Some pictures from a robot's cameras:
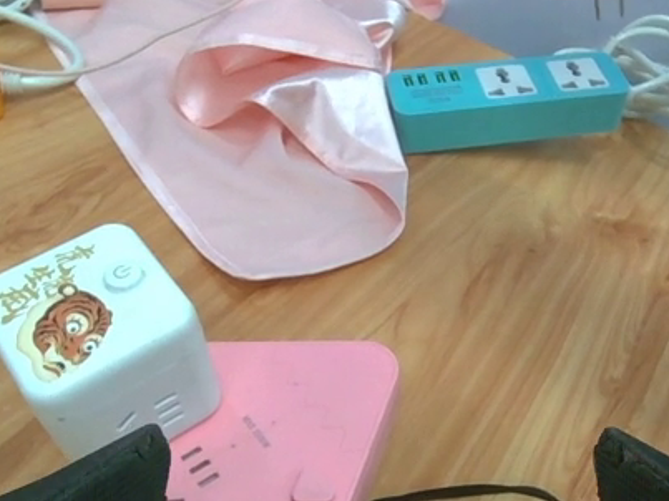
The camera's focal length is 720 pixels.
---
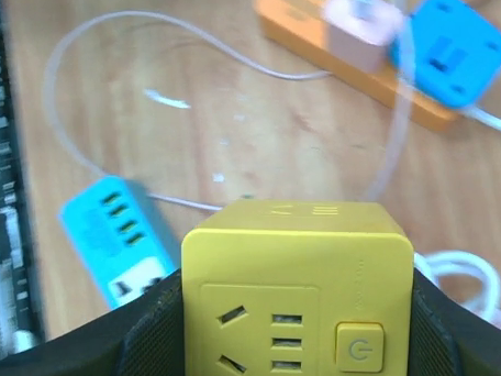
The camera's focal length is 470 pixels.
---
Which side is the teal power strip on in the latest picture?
left
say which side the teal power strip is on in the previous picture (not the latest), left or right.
right
